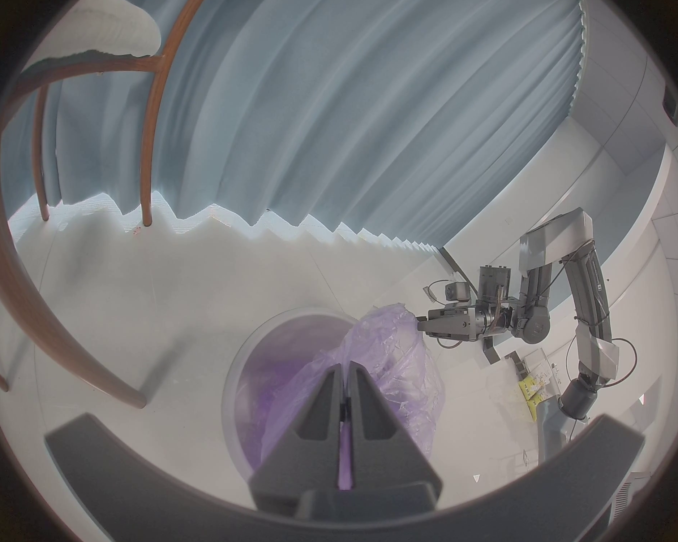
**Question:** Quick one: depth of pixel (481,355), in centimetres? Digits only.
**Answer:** 113.0

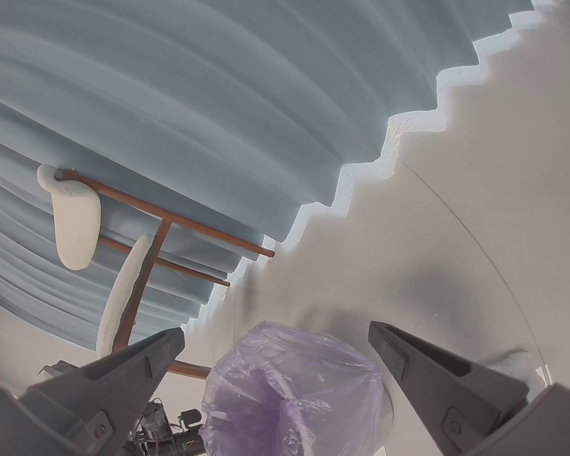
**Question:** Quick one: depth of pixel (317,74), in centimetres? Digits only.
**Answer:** 34.0

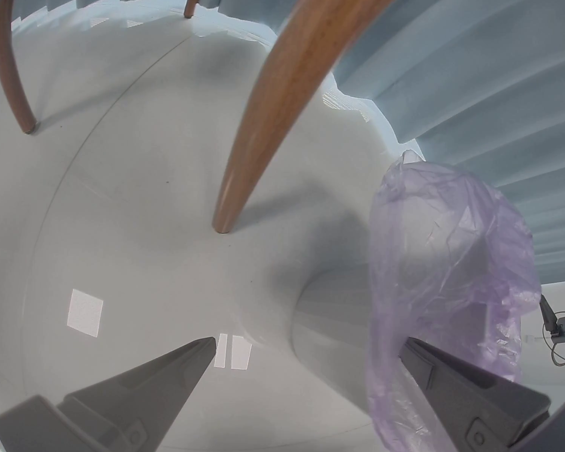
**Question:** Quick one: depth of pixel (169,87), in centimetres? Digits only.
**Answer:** 26.4

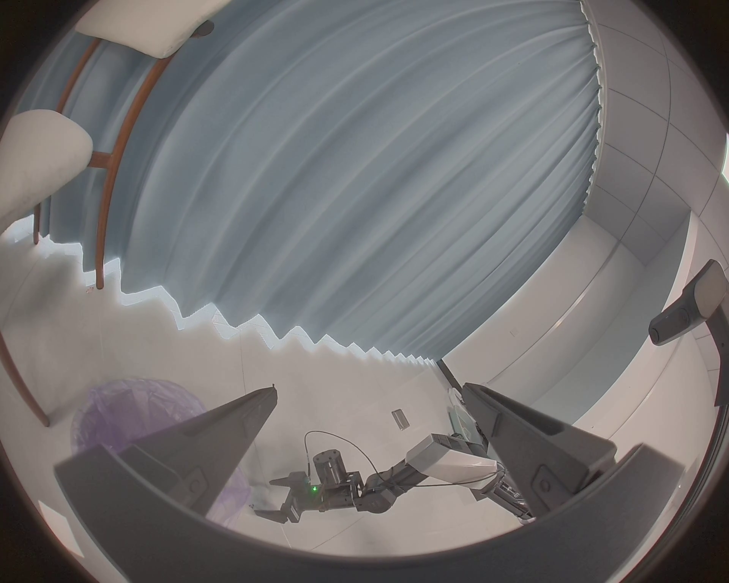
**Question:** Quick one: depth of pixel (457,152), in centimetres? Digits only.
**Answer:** 51.8

